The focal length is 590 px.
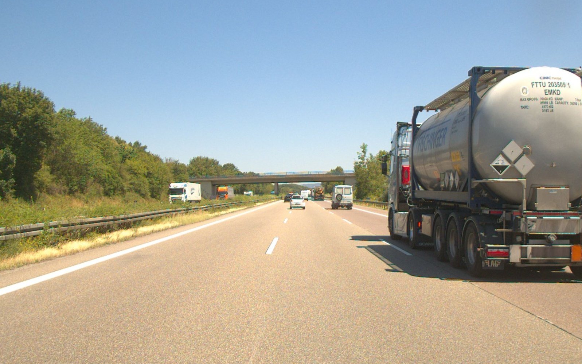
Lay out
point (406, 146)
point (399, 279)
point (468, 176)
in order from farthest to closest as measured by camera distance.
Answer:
point (406, 146), point (468, 176), point (399, 279)

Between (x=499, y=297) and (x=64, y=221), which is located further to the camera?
(x=64, y=221)

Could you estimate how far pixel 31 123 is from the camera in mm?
61826

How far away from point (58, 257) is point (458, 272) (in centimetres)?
999

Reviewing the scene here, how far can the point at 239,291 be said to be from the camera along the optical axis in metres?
9.57

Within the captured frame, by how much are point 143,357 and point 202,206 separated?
126 feet

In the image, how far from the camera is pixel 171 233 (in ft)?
80.8

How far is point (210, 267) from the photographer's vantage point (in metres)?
12.8

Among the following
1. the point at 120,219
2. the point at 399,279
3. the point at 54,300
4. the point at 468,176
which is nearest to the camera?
the point at 54,300

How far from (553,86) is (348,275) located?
16.2 ft

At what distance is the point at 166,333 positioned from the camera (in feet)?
21.9

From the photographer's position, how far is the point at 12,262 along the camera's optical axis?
13395mm

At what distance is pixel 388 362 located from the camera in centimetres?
549

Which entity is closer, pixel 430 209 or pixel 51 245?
pixel 51 245

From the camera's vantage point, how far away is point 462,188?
12.2m

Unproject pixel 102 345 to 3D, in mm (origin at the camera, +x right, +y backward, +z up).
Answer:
(-1957, -6162, -1617)

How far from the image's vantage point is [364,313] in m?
7.86

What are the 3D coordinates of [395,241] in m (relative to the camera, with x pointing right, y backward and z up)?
(3.60, -20.12, -1.95)

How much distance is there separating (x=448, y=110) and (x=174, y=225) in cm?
1827

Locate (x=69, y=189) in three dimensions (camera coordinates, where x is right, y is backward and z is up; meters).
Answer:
(-29.25, -78.98, -1.02)

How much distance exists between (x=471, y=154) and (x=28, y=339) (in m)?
8.45

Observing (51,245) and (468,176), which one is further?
(51,245)

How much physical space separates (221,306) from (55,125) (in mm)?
64271
